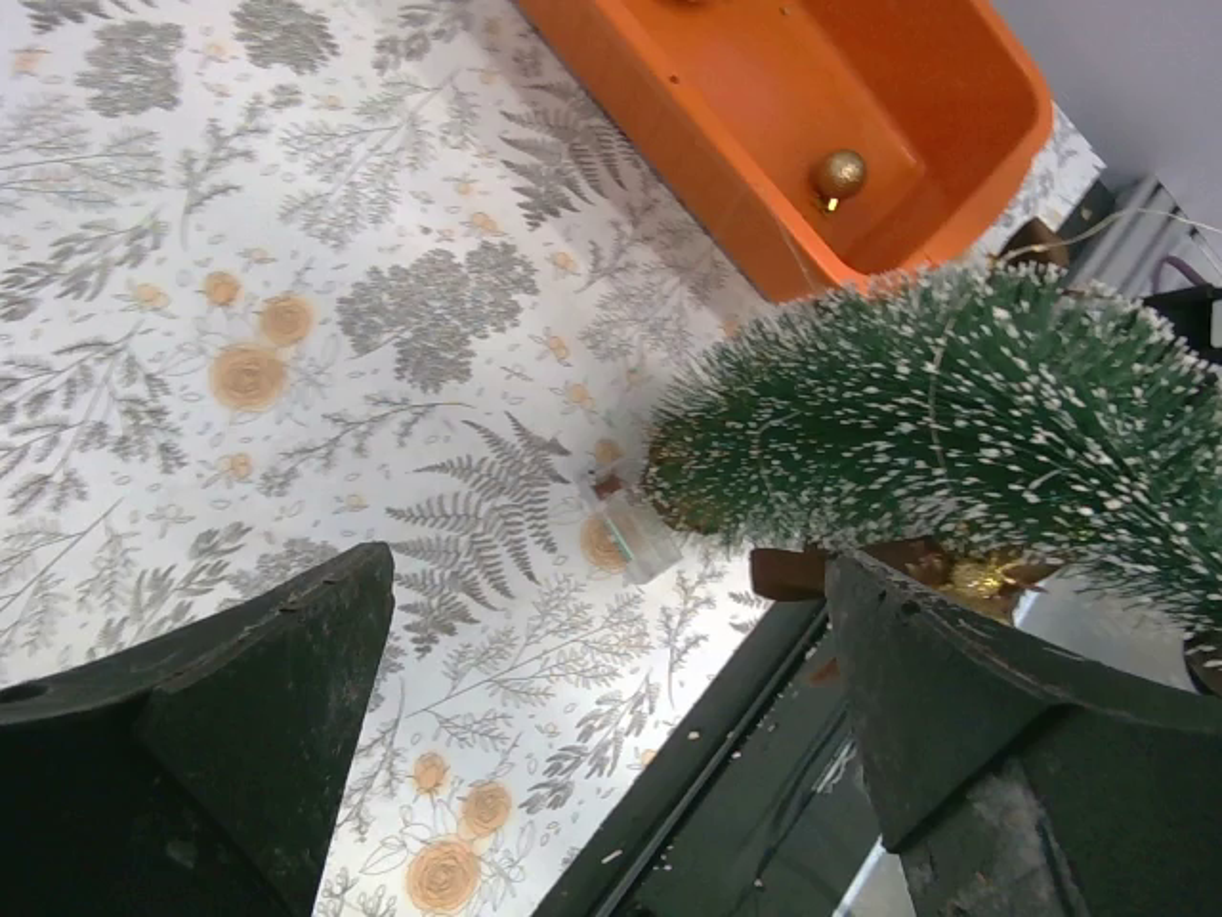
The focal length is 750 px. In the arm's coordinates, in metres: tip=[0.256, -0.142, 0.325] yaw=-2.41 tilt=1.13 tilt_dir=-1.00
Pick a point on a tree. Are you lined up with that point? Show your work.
Tree: at (978, 409)
Spot straight below the gripper: (435, 616)
Offset right in the picture: about 0.091 m
Offset up in the picture: about 0.040 m
Picture right, in the arm's axes = (cos(yaw), sin(yaw)) = (cos(-2.41), sin(-2.41)) = (-0.744, -0.668)
Picture up, in the arm's axes = (-sin(yaw), cos(yaw)) = (0.668, -0.744)
Move = offset right * picture right + offset up * picture up = 0.091 * (-0.744, -0.668) + 0.040 * (0.668, -0.744) = (-0.041, -0.091) m
Goal = tip + move = (0.256, -0.142) + (-0.041, -0.091) = (0.215, -0.233) m
Distance to move = sqrt((-0.041)^2 + (-0.091)^2) = 0.100 m
Lined up (within 0.02 m)? 0.100 >= 0.02, so no
